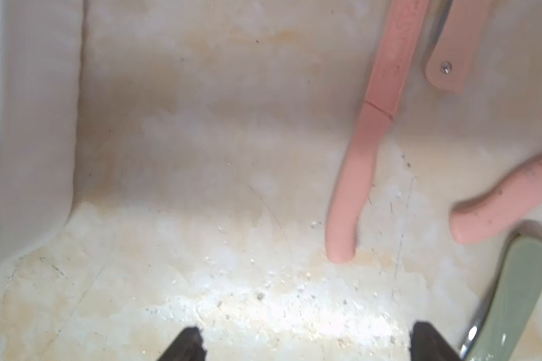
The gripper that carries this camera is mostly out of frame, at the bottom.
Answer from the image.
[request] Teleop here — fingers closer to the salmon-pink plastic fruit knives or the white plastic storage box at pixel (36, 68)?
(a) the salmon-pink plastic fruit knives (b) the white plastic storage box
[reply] a
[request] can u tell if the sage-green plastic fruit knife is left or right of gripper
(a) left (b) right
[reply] b
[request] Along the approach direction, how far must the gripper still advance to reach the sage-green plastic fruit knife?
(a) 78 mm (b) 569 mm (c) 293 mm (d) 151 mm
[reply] a
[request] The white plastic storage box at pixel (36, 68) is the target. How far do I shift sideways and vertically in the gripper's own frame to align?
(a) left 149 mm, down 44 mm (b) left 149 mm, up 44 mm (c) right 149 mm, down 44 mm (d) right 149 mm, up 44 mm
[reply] b
